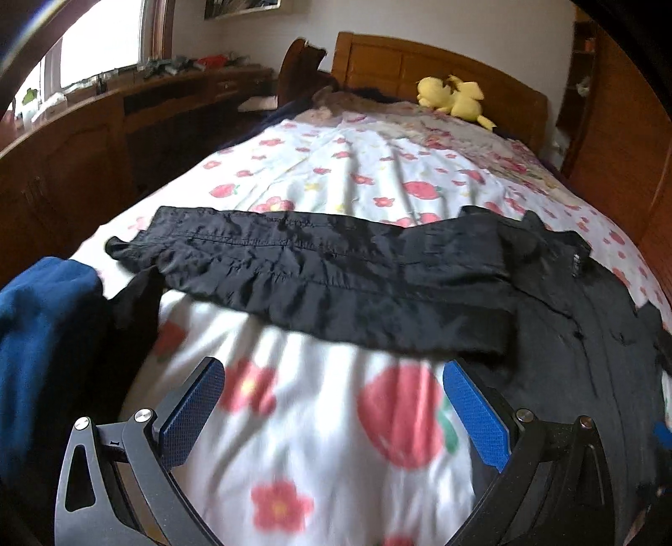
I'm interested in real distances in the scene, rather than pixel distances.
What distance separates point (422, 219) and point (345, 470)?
0.909 ft

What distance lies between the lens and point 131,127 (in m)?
0.557

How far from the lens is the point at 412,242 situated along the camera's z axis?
0.252 meters

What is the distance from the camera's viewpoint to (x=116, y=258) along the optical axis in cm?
18.5

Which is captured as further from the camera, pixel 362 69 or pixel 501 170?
pixel 362 69

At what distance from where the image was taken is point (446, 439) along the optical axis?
0.119 metres

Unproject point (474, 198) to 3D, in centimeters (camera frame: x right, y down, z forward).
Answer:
(24.7, -14.8, 38.6)

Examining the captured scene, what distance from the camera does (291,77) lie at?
756 millimetres

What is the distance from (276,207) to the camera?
0.280 m

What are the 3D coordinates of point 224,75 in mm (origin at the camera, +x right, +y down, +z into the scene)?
(-520, -1011, 889)

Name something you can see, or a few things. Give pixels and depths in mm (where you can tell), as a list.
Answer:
- yellow plush toy [456,99]: 1021 mm
- blue garment [38,336]

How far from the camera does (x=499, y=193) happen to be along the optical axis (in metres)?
0.436

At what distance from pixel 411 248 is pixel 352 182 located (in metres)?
0.166

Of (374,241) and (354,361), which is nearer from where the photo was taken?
(354,361)

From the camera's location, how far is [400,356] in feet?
0.529

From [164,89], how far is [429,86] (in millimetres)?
1241

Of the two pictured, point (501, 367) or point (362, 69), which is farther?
point (362, 69)

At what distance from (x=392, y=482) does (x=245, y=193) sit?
1.052ft
